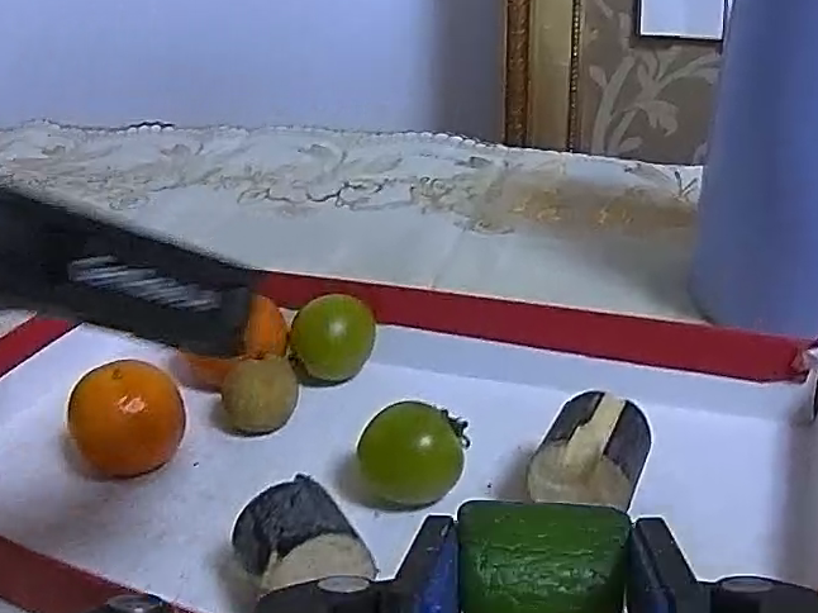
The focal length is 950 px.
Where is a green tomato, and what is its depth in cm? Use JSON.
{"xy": [409, 450], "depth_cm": 29.9}
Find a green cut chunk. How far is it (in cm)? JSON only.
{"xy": [542, 569], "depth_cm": 12.7}
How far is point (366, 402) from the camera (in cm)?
36.7
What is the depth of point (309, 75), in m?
1.010
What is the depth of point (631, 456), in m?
0.297
